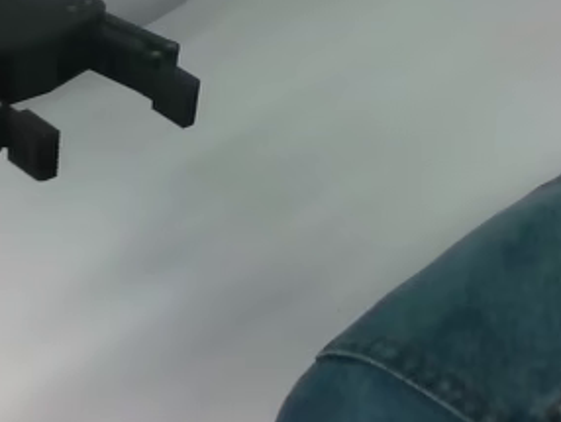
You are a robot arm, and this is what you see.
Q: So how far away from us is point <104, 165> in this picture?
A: 772 mm
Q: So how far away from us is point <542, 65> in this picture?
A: 629 mm
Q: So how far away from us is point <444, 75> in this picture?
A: 668 mm
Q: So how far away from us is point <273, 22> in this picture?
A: 835 mm
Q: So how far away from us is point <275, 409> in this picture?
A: 510 mm
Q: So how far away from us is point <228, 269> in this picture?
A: 609 mm
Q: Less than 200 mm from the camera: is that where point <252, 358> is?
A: no
